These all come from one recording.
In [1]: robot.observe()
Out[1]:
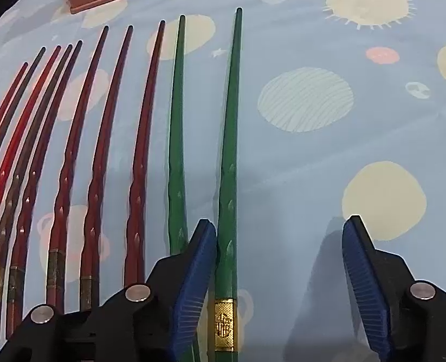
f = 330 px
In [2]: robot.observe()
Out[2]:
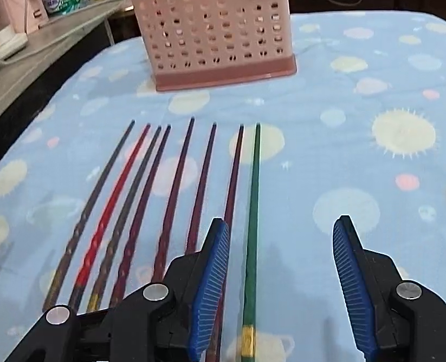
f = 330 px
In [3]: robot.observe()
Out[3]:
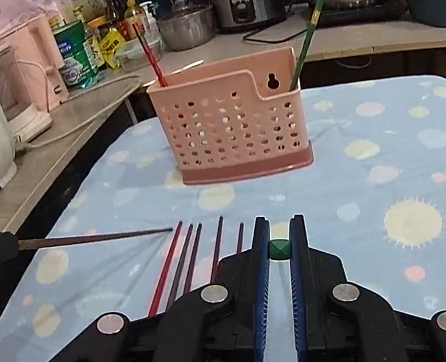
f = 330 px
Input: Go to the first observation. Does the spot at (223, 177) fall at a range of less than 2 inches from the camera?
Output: no
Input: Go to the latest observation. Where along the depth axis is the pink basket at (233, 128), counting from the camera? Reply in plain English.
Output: Measured from the camera, the pink basket at (233, 128) is 16.3 inches away.
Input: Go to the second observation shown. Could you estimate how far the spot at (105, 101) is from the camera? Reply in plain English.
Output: The distance between the lens and the spot at (105, 101) is 17.7 inches.
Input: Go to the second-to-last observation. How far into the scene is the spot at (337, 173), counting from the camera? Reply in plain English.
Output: The range from the camera to the spot at (337, 173) is 10.3 inches.
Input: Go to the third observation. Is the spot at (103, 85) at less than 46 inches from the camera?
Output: yes
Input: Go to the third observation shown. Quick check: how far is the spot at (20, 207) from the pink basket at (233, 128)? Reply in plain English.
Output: The actual distance between the spot at (20, 207) and the pink basket at (233, 128) is close to 13.5 inches.
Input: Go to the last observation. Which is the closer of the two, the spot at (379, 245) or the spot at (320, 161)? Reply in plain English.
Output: Of the spot at (379, 245) and the spot at (320, 161), the camera is closer to the spot at (379, 245).
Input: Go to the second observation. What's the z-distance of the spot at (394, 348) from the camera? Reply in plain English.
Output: The camera is separated from the spot at (394, 348) by 2.4 inches.
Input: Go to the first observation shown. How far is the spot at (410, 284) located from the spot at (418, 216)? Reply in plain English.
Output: Measured point to point, the spot at (410, 284) and the spot at (418, 216) are 2.1 inches apart.
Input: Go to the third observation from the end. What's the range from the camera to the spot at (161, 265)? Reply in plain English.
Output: The depth of the spot at (161, 265) is 3.8 inches.
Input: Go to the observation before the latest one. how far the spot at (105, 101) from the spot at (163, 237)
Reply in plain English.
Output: The estimated distance from the spot at (163, 237) to the spot at (105, 101) is 10.9 inches.
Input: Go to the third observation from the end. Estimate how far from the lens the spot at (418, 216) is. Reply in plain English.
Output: From where the picture was taken, the spot at (418, 216) is about 4.6 inches away.
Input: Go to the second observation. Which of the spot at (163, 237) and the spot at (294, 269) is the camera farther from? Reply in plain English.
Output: Depth comparison of the spot at (163, 237) and the spot at (294, 269): the farther is the spot at (163, 237).
